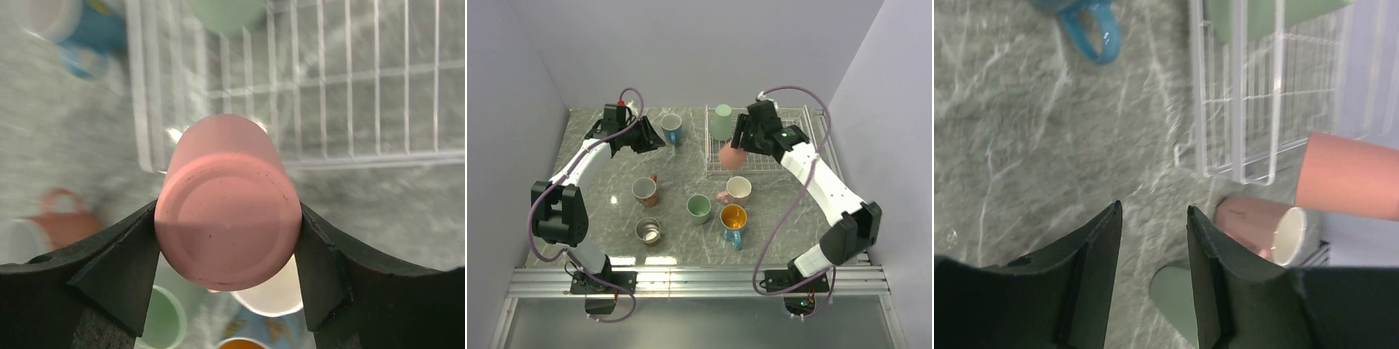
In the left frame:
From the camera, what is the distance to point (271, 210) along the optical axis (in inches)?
4.43

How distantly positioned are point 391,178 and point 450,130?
79mm

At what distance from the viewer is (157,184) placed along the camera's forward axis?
0.422m

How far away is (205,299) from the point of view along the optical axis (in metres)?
0.417

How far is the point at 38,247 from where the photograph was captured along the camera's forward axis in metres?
0.406

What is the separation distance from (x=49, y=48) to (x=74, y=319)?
519 mm

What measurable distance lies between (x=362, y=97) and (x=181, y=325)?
1.074 ft

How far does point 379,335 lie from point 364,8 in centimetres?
36.3

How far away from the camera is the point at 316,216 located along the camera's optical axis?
0.398 feet

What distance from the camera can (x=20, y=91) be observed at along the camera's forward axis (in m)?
0.483

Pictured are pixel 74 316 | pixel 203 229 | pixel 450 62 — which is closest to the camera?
pixel 74 316

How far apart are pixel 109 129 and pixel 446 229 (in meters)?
0.463

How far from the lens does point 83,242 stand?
0.093 metres

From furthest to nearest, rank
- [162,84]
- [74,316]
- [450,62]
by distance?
[162,84]
[450,62]
[74,316]

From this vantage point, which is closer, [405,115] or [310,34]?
[405,115]

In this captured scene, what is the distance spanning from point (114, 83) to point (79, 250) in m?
0.399

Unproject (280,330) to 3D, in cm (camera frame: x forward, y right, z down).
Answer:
(30.0, 5.0, 16.4)

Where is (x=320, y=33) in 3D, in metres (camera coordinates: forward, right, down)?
(0.337, 0.105, -0.167)

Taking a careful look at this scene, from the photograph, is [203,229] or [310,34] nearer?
[203,229]

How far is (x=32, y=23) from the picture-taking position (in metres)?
0.336

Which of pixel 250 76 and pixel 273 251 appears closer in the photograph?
pixel 273 251

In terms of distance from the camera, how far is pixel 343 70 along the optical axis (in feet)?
1.095

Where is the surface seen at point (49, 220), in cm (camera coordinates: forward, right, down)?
(38.0, -24.2, 6.0)
